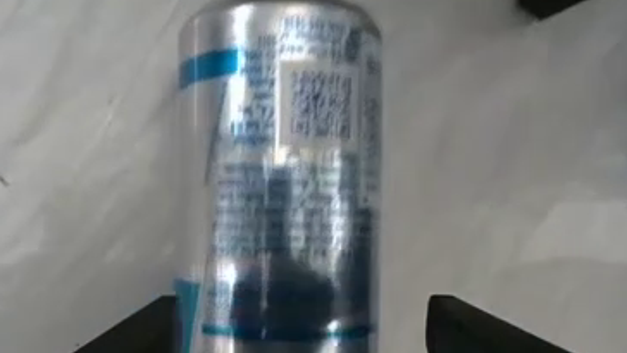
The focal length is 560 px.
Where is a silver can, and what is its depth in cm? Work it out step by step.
Position in the image: (279, 233)
Edges: (178, 256), (376, 260)
Size in pixels = sqrt((376 - 178)^2 + (260 - 256)^2) = 198 px
Real size ≈ 4.4 cm
Distance from the camera = focal length * real size / size in pixels = 560 * 4.4 / 198 = 12.4 cm
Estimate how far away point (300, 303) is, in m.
0.115
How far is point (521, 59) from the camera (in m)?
0.201
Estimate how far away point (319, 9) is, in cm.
11.8
